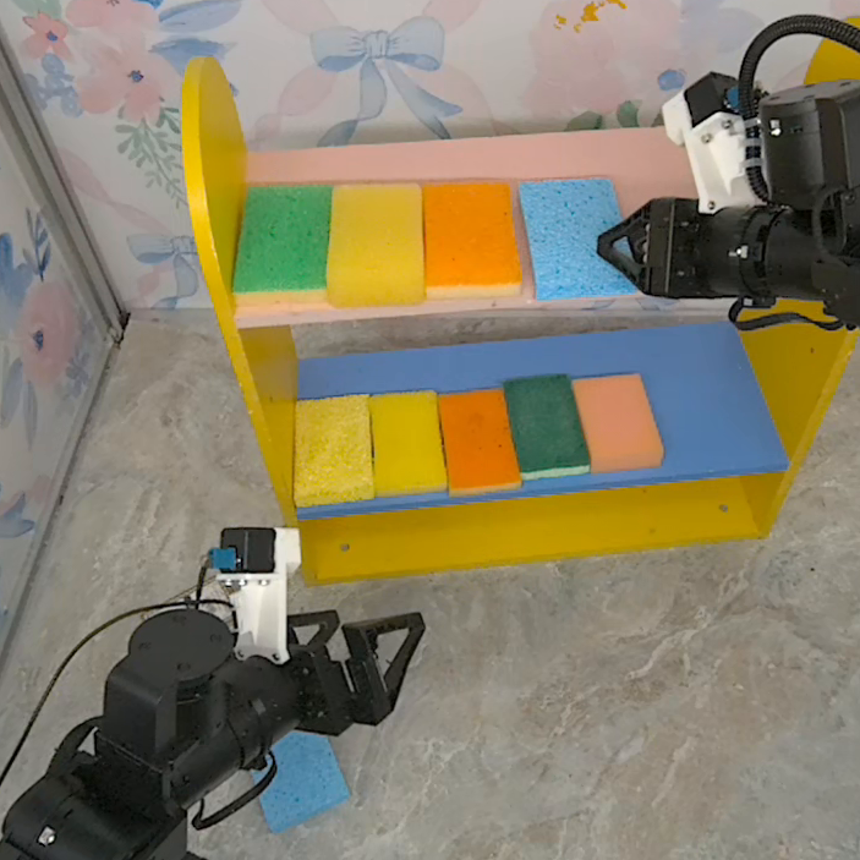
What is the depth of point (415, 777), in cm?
85.5
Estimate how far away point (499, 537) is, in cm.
101.2
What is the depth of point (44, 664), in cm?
92.4
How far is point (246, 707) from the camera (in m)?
0.581
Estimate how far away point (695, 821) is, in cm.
83.2
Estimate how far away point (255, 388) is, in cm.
72.4
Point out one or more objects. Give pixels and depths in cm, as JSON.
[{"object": "pink orange sponge", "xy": [620, 430], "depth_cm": 91.1}, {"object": "dark green scrub sponge", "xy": [543, 411], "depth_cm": 92.4}, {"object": "yellow scrub sponge", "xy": [409, 427], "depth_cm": 91.7}, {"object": "porous yellow sponge", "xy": [333, 433], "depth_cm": 91.1}, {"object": "bright green scrub sponge", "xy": [281, 237], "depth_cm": 68.7}, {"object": "orange scrub sponge", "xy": [476, 433], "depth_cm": 91.0}]
